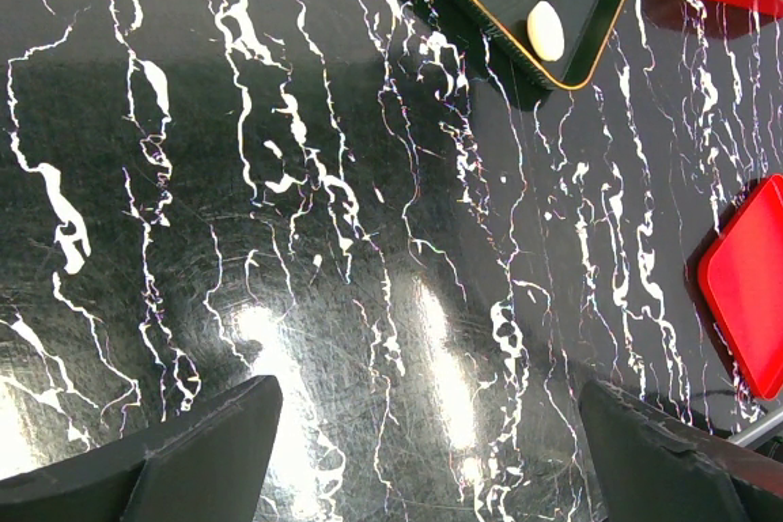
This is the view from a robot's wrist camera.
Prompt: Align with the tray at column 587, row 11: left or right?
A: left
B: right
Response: B

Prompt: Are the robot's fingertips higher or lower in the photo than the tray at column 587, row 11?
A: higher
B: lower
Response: B

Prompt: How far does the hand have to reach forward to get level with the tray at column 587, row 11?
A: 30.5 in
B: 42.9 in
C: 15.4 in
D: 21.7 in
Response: C

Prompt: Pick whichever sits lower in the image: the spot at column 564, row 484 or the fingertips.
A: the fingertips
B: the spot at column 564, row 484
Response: B

